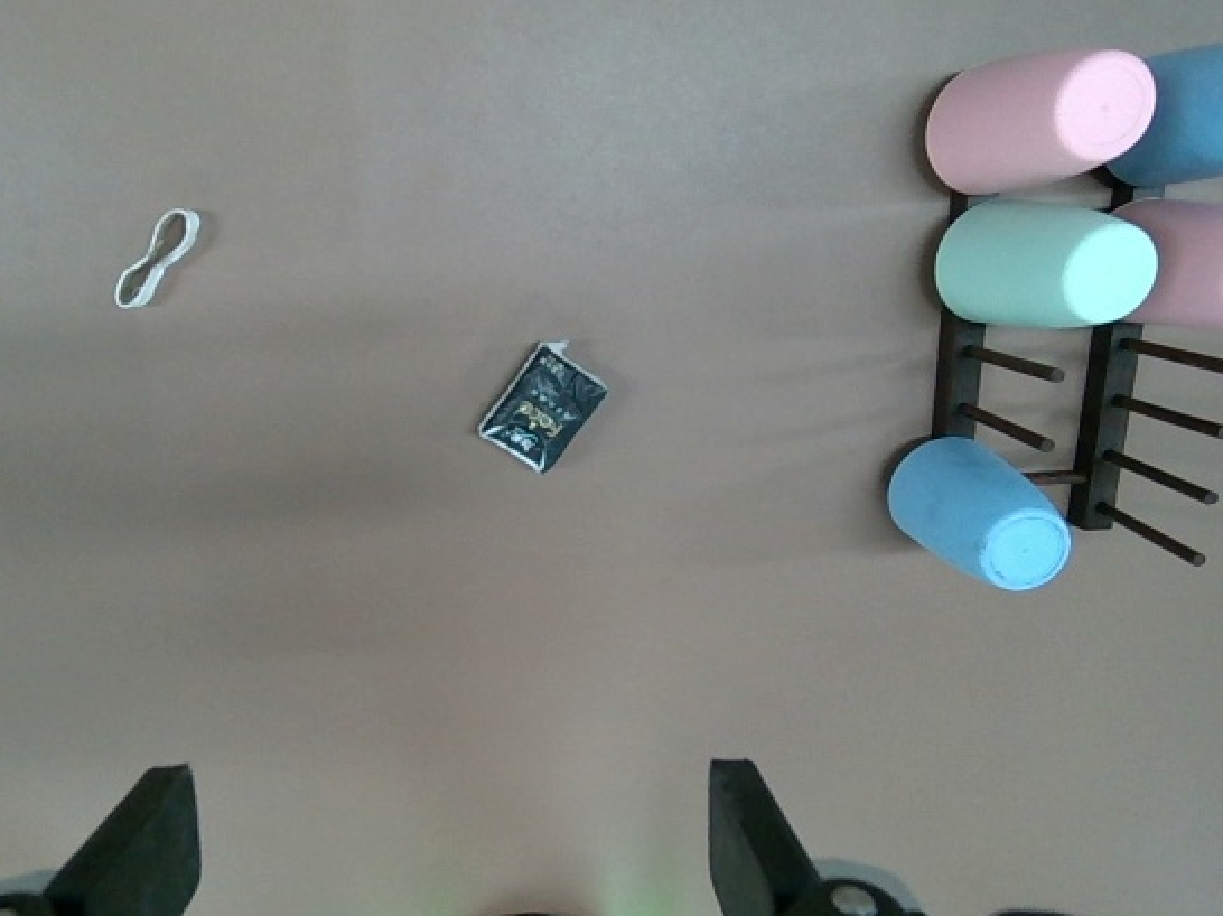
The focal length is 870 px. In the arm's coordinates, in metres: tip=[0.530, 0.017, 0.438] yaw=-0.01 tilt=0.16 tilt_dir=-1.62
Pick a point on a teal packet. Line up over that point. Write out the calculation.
Teal packet: pixel (547, 402)
Where the gripper would land: (493, 368)
Gap right in the picture ≈ 0.036 m
Gap up in the picture ≈ -0.020 m
Picture right, in the arm's axes = (cos(yaw), sin(yaw)) = (cos(-0.01), sin(-0.01)) = (1.000, -0.010)
Picture up, in the arm's axes = (-sin(yaw), cos(yaw)) = (0.010, 1.000)
Move = gap right · picture right + gap up · picture up = 0.036 · (1.000, -0.010) + (-0.020) · (0.010, 1.000) = (0.036, -0.020) m
New position = tip + move = (0.530, 0.017) + (0.036, -0.020) = (0.566, -0.003) m
Length of the move = √(0.036² + (-0.020)²) = 0.041 m
Lined up already (within 0.02 m)? 0.041 ≥ 0.02, so no
